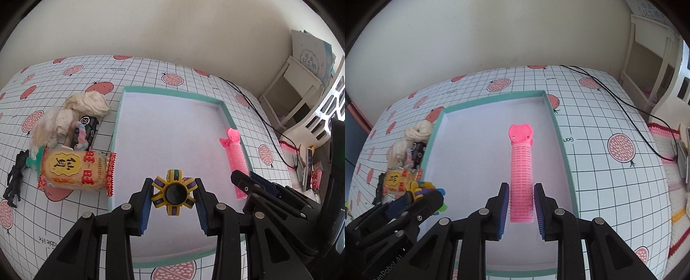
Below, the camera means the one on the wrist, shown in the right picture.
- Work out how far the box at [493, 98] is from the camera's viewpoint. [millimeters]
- 250 millimeters
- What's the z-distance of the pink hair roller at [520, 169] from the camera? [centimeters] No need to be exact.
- 12 centimeters
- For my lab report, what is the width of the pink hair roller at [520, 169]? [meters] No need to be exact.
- 0.02 meters
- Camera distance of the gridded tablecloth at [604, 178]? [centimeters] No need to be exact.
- 17 centimeters
